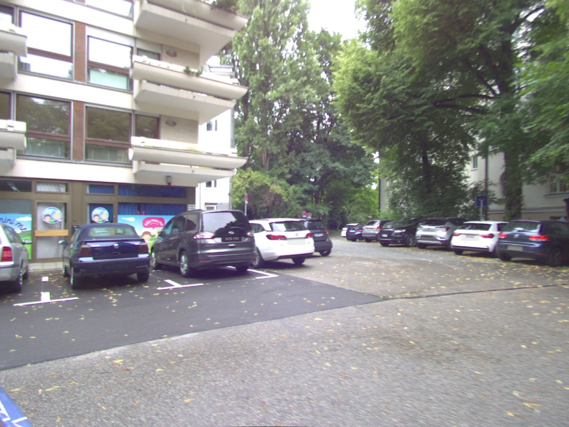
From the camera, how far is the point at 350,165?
4219 centimetres

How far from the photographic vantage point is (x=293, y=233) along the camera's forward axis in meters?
10.3

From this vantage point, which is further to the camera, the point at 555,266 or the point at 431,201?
the point at 431,201

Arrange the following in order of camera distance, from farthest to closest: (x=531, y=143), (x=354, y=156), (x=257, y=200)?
(x=354, y=156), (x=257, y=200), (x=531, y=143)

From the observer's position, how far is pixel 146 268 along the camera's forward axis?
794 cm

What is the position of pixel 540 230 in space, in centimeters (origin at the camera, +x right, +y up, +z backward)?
(815, -53, -1160)

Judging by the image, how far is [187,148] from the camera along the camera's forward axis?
13163 mm

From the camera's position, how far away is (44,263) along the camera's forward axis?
38.3 ft

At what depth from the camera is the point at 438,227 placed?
16.6 m

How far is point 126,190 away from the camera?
13377 mm

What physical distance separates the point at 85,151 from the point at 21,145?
257cm

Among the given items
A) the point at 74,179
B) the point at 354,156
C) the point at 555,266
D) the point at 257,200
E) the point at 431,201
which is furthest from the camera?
the point at 354,156

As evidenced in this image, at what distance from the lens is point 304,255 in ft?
34.3

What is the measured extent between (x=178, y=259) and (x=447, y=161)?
25.0 meters

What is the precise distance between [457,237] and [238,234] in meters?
10.1

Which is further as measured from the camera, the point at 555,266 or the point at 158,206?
the point at 158,206

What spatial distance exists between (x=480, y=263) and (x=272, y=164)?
3131cm

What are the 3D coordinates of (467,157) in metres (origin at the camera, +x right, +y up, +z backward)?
(13.38, 4.04, -26.54)

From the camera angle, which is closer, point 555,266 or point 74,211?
point 555,266

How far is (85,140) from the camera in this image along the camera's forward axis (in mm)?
12478

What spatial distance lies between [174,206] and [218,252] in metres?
6.64

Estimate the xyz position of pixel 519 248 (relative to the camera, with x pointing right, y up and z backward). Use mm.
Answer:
(7607, -1114, -11782)

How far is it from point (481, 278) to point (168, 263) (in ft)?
27.0
